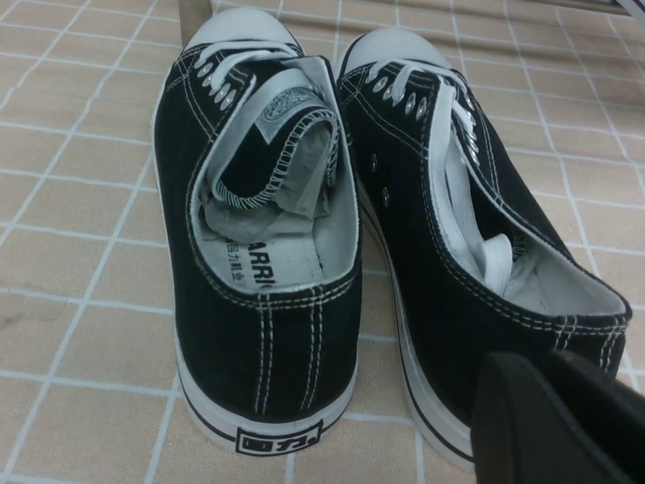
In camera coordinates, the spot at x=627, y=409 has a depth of ten centimetres.
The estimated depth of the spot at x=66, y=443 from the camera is twenty-two centimetres.
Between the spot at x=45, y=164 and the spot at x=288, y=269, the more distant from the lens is the spot at x=45, y=164.
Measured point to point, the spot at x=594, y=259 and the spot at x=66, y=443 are twenty-six centimetres apart.
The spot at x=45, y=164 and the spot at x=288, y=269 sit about sixteen centimetres from each other.
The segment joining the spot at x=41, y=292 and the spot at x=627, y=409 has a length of twenty-four centimetres.
